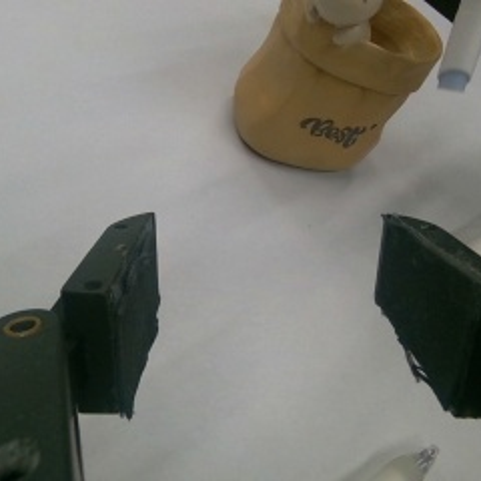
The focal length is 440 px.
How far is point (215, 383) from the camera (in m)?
0.160
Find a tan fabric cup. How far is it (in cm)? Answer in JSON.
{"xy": [319, 95], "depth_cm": 20.2}
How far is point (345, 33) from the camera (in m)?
0.178
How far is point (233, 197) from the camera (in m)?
0.217
